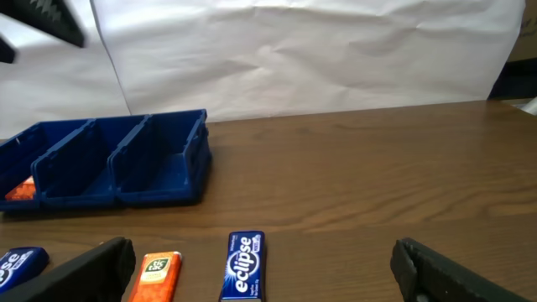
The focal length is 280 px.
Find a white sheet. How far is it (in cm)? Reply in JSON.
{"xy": [293, 50], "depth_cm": 54.1}
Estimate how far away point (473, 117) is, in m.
0.55
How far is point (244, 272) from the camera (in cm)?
25.5
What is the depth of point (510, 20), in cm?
53.1
